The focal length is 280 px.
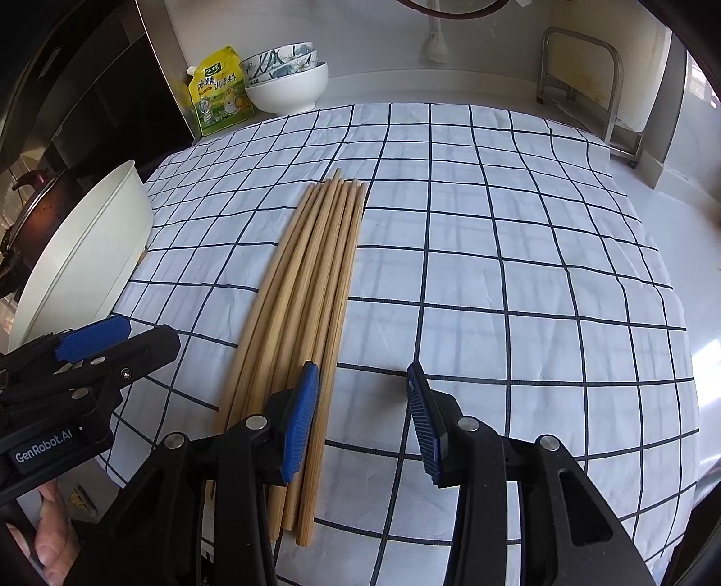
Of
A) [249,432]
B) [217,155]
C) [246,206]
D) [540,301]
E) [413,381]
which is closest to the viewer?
[249,432]

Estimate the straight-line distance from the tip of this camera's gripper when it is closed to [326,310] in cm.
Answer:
4.4

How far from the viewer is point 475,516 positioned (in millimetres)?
43

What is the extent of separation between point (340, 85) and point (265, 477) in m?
0.548

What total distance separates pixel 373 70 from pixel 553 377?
517mm

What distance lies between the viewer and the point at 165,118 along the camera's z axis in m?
0.344

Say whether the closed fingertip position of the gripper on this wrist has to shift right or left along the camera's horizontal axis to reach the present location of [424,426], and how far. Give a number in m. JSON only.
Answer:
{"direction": "right", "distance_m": 0.020}

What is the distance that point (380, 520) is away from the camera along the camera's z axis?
0.093 meters

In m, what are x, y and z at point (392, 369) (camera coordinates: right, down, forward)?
(0.015, 0.030, 0.131)

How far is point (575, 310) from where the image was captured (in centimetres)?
12.7

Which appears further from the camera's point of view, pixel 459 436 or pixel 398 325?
pixel 398 325

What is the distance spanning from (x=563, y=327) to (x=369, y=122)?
0.289 m

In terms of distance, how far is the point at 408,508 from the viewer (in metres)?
0.094

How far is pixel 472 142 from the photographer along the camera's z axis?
0.235 meters

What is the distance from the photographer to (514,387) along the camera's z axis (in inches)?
4.52

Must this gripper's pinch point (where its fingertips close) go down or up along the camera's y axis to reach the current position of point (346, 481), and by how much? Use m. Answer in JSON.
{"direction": "down", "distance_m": 0.040}

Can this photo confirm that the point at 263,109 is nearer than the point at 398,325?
No

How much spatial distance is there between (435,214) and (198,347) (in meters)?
0.181

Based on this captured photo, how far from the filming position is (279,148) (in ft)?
0.919

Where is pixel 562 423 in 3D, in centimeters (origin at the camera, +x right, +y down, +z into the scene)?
(9.7, 5.6, 10.0)

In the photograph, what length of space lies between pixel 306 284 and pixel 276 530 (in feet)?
0.429

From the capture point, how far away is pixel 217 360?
0.479ft

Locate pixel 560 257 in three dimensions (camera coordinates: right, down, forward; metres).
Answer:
(0.132, -0.033, 0.148)

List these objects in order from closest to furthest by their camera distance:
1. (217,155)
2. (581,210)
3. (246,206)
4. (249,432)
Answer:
(249,432) < (581,210) < (246,206) < (217,155)

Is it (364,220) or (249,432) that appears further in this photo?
(364,220)

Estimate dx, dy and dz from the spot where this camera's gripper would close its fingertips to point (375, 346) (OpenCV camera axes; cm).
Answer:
(0.6, -1.7, 0.9)

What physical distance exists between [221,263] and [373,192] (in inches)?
5.07
